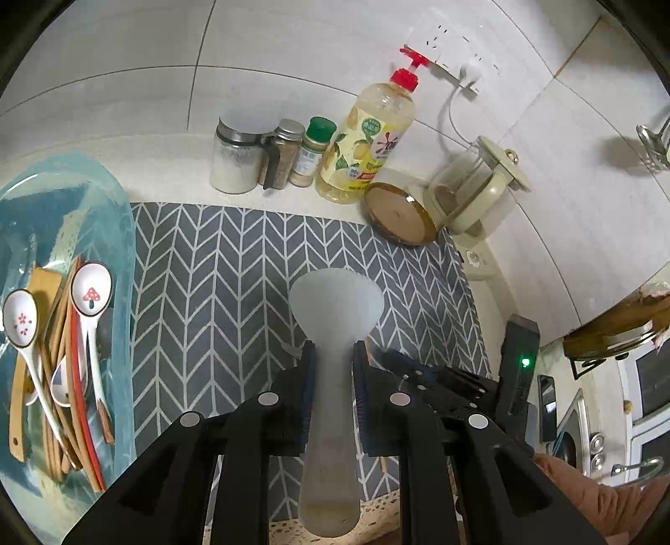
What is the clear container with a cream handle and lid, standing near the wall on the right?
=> A pitcher or kettle
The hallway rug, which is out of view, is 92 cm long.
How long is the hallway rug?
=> The hallway rug is 92 cm long.
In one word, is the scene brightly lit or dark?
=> Bright
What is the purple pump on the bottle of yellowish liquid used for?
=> The pump is red, not purple, and it is used to dispense the liquid.
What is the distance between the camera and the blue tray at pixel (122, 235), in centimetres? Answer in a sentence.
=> From where the picture was taken, the blue tray at pixel (122, 235) is about 13 cm away.
